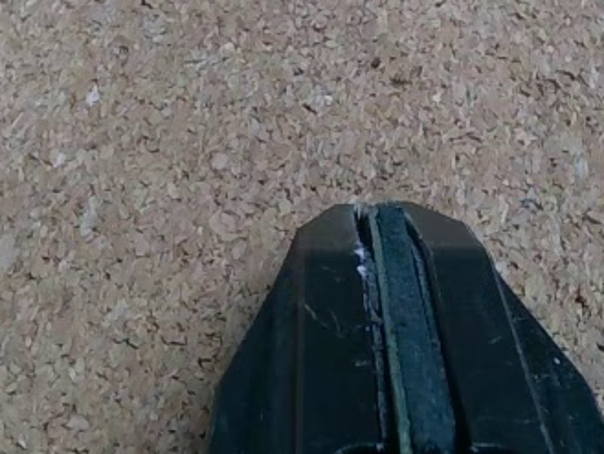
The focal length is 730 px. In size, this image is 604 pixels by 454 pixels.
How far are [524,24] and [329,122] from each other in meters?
0.037

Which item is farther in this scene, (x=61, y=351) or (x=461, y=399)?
(x=61, y=351)

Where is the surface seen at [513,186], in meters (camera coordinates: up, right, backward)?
(0.006, 0.032, -0.109)

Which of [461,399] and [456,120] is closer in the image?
[461,399]

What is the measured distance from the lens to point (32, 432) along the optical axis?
0.101 metres

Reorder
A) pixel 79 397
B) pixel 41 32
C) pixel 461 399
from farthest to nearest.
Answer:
pixel 41 32
pixel 79 397
pixel 461 399

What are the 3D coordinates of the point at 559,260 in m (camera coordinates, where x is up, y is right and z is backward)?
(-0.005, 0.037, -0.105)

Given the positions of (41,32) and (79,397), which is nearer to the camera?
(79,397)

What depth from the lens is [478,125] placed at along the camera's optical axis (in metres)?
0.113

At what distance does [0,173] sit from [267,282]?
0.154 ft

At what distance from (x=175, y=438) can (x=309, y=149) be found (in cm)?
4.6

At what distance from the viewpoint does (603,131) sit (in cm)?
11.1

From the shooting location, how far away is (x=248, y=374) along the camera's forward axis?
0.239 feet

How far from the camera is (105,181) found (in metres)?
0.114

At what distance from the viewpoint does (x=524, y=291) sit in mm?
104

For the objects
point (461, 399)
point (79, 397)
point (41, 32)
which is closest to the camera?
point (461, 399)

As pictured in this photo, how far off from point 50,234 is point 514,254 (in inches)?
2.74

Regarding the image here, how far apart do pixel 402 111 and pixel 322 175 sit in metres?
0.017

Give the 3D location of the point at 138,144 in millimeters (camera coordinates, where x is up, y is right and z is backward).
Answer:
(13, -26, -115)

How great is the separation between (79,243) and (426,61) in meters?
0.062

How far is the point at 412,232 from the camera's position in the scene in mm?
86

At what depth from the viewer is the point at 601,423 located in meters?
0.064

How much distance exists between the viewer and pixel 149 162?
114 millimetres
